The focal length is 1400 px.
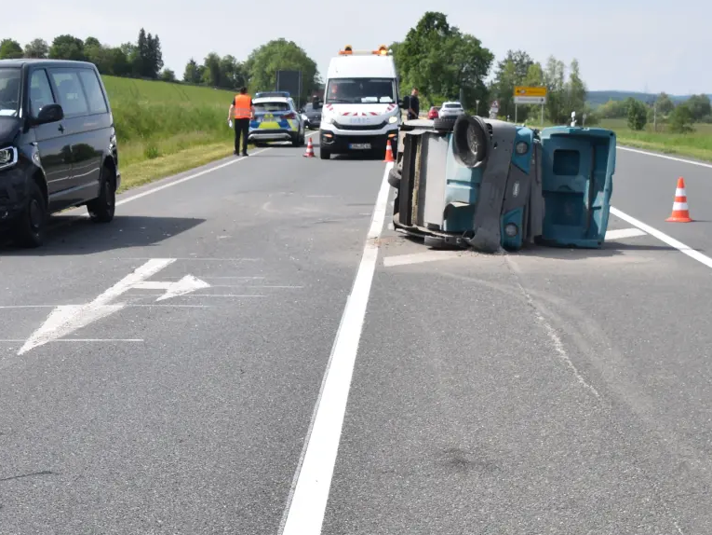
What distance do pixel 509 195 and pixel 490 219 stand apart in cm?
39

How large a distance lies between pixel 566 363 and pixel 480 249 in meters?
5.97

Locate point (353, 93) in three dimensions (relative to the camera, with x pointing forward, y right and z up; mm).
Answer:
(37812, -81, 4672)

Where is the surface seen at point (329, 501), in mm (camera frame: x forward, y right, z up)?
(5711, -111, -955)

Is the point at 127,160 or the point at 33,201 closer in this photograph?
the point at 33,201

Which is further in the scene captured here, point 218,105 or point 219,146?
point 218,105

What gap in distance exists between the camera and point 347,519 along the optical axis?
549 cm

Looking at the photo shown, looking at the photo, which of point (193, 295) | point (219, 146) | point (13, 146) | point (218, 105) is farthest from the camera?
point (218, 105)

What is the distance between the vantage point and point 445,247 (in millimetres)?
14922

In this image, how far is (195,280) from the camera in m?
12.4

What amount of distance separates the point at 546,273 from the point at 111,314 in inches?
176

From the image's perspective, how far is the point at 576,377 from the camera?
833cm

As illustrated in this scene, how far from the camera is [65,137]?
16.3 metres

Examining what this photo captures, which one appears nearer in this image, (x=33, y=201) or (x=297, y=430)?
(x=297, y=430)

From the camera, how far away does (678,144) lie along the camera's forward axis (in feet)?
188

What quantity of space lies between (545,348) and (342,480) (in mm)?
3497

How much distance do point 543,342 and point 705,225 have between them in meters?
9.47

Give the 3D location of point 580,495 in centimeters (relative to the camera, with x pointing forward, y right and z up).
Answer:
(588, 93, -95)

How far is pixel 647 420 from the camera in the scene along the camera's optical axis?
7246mm

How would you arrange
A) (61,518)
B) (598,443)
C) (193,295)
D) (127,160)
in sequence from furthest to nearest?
(127,160), (193,295), (598,443), (61,518)

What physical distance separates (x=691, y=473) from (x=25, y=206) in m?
9.89

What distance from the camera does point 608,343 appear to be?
9.46 meters

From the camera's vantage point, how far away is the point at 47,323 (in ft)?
32.7
